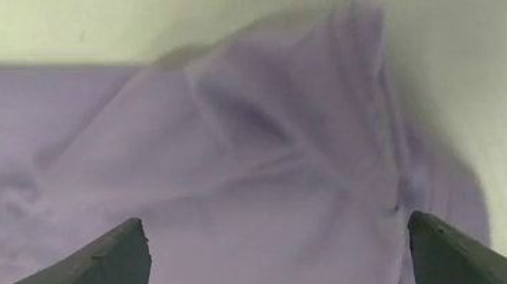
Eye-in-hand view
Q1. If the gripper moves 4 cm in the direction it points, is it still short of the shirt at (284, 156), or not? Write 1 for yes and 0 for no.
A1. 1

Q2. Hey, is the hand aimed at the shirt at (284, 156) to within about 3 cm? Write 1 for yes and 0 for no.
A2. 0

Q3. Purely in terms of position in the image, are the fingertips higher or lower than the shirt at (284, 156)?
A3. lower

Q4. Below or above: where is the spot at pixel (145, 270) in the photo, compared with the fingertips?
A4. below

